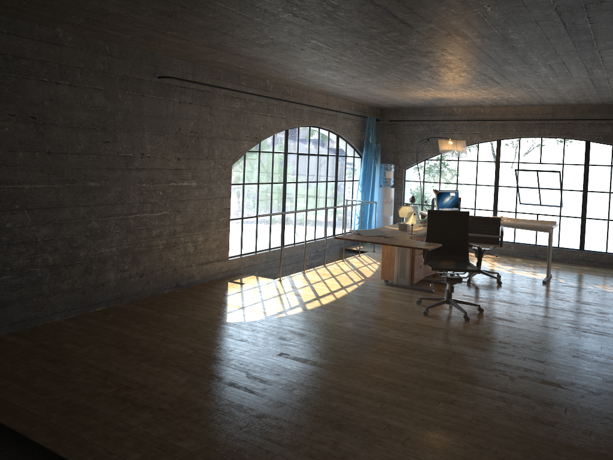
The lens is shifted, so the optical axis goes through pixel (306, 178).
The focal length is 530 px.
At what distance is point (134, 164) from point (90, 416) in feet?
9.05

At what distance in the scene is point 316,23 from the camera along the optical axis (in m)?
3.96

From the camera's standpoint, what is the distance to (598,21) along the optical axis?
3.62m

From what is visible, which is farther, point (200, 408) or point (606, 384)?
point (606, 384)

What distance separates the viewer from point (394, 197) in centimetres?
1002

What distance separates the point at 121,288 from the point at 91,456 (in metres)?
2.73

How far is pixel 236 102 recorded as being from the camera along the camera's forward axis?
6.52 m

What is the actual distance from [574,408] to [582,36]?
2672mm

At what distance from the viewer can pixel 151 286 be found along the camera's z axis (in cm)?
552

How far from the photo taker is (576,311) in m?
5.60

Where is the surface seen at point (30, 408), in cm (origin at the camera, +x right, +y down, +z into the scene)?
(-159, 132, 304)

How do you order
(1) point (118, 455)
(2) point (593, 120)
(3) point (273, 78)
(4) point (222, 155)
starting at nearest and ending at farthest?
1. (1) point (118, 455)
2. (4) point (222, 155)
3. (3) point (273, 78)
4. (2) point (593, 120)

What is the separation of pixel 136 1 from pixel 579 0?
2.83 metres

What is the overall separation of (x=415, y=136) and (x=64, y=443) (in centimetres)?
809

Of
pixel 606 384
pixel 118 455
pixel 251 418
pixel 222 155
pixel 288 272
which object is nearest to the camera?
pixel 118 455

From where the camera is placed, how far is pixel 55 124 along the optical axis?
14.8 ft

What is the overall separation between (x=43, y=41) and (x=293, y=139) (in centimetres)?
3438

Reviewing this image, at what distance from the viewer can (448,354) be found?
13.6 ft

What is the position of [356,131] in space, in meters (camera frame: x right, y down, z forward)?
(0.88, -0.83, 9.33)

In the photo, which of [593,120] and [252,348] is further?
[593,120]

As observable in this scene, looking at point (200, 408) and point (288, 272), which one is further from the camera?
point (288, 272)

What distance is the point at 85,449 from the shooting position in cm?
264

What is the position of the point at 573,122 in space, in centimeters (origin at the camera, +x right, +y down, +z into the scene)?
(424, -89, 840)
